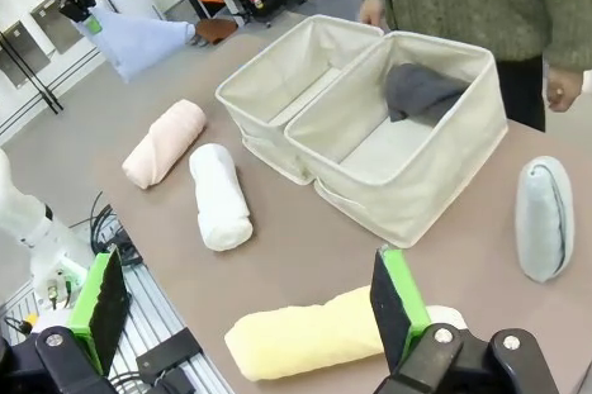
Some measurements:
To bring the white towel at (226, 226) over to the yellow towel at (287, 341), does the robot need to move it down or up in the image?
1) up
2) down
2

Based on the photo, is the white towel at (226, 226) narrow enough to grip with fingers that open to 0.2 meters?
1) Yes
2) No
1

